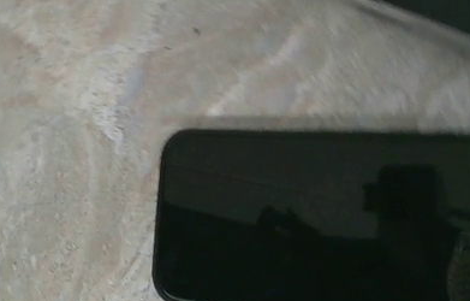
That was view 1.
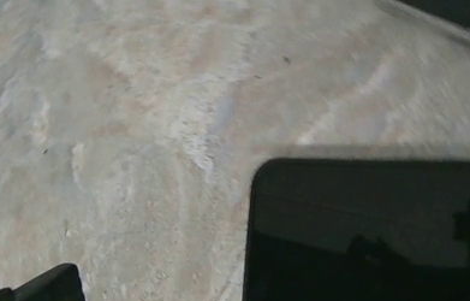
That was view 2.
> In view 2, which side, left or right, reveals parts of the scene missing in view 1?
Left
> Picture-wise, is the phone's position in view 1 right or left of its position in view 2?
Left
